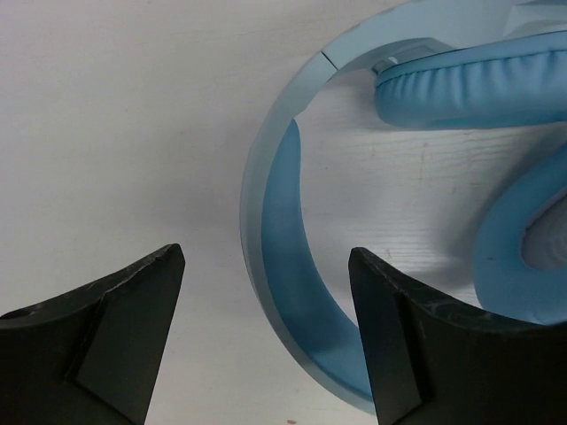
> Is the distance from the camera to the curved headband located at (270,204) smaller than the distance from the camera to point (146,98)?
Yes.
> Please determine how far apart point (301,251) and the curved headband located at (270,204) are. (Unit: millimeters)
31mm.
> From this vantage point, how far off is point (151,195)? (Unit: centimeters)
24.8cm.
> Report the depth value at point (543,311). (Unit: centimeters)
14.9cm.
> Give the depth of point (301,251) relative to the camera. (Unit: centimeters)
15.8cm.
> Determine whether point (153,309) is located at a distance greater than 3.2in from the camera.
Yes.
